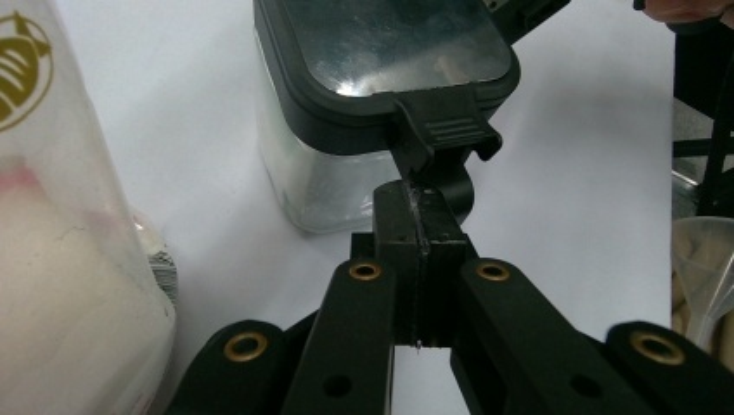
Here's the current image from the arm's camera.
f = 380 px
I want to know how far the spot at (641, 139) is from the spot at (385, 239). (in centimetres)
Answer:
Approx. 25.1 cm.
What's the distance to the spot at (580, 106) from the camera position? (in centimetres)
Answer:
Approx. 24.6 cm.
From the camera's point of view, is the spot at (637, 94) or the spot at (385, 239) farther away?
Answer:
The spot at (637, 94).
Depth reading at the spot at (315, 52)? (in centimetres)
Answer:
Approx. 10.0 cm.
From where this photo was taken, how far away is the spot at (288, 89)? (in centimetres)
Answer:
Approx. 9.9 cm.
